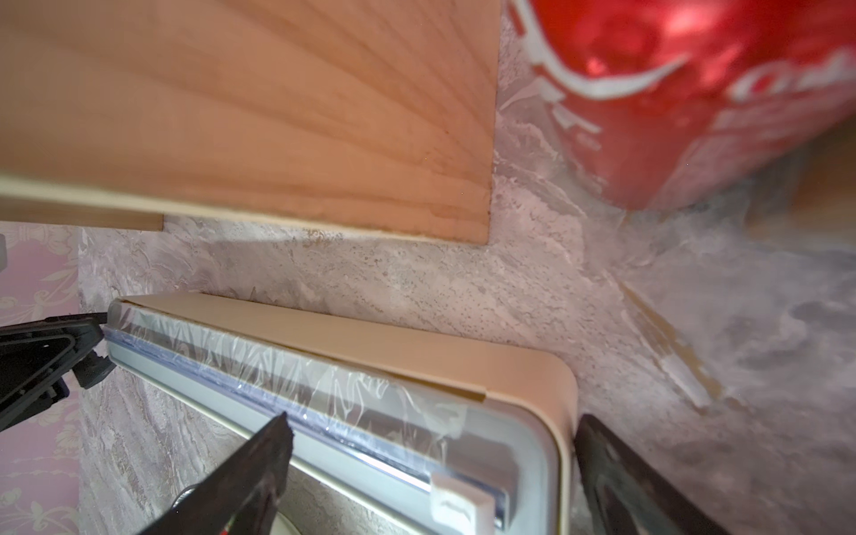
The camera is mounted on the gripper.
1. Robot: what's my move to the red cola can at (695, 92) in my own frame, on all axes in inches? Tell me briefly.
It's 1.3 in right, 3.5 in up and 0.8 in back.
